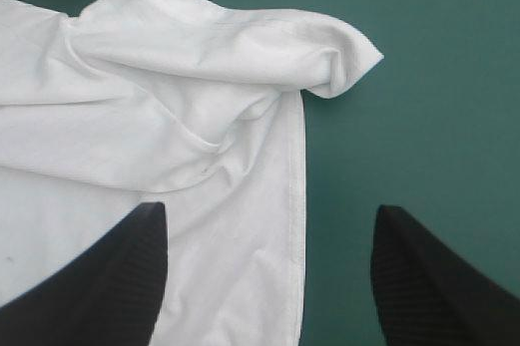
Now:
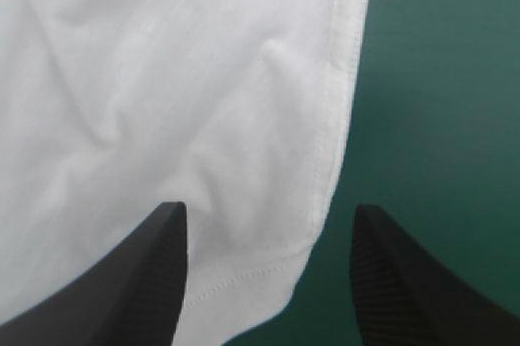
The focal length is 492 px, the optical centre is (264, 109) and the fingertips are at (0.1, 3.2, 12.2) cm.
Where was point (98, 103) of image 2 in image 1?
[170, 287]
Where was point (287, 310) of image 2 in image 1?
out of view
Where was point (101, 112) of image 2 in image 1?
[172, 295]
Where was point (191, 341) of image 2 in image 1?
out of view
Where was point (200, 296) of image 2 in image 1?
out of view
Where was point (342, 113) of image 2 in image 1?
[299, 287]
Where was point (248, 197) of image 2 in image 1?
[252, 342]
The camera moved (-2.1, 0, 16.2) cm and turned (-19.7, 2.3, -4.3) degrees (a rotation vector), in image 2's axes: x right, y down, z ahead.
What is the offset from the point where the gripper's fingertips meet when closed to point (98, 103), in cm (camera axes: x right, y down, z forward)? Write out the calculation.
In image 1: (170, 287)
Lens distortion: small
Corrected for the turn = (170, 287) rotated by (19.7, -2.3, 4.3) degrees = (149, 104)
Disparity in x = 149 - 98 = 51 px
Pixels from centre = 149 - 264 = -115 px
Depth = (focal length × move right - pixels from centre × move ahead) / disparity = (492 × (-2.1) - (-115) × 16.2) / 51 = (-1033.2 - (-1863)) / 51 = 829.8 / 51 = 16.3 cm
Right of the camera = (x - centre x) × depth / focal length = (98 - 264) × 16.3 / 492 = -5.5 cm
Down from the camera = (y - centre y) × depth / focal length = (103 - 109) × 16.3 / 492 = -0.2 cm
From the fingertips = (right, down, depth) - fingertips = (-5.5, -0.2, 16.3) - (0.1, 3.2, 12.2) = (-5.6, -3.4, 4.1) cm
If I closed now, would that point be between the fingertips? no
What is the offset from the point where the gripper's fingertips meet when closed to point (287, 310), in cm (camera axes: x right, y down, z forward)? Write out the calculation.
In image 1: out of view, so can't triangulate
Depth ≈ 17.8 cm
Right of the camera = (x - centre x) × depth / focal length = (287 - 264) × 17.8 / 492 = 0.8 cm
Down from the camera = (y - centre y) × depth / focal length = (310 - 109) × 17.8 / 492 = 7.3 cm
From the fingertips = (right, down, depth) - fingertips = (0.8, 7.3, 17.8) - (0.1, 3.2, 12.2) = (0.7, 4.1, 5.6) cm
If I closed now, would that point be between the fingertips? no
